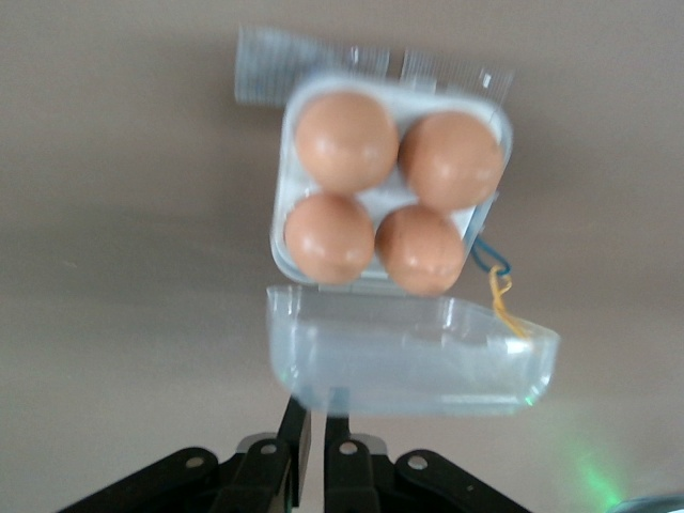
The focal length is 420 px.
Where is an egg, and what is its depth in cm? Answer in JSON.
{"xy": [345, 133], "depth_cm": 16.8}
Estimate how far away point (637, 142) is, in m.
0.234
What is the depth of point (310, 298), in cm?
24.2
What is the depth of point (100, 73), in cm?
17.7
